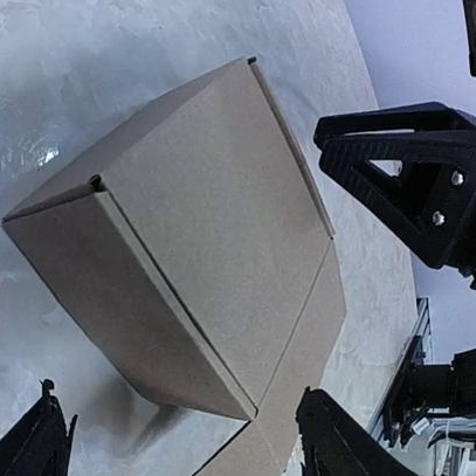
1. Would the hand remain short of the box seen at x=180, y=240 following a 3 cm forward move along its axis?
Yes
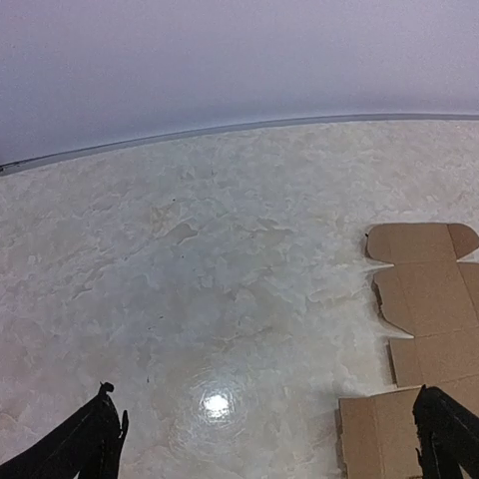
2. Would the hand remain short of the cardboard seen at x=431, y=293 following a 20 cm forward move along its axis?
Yes
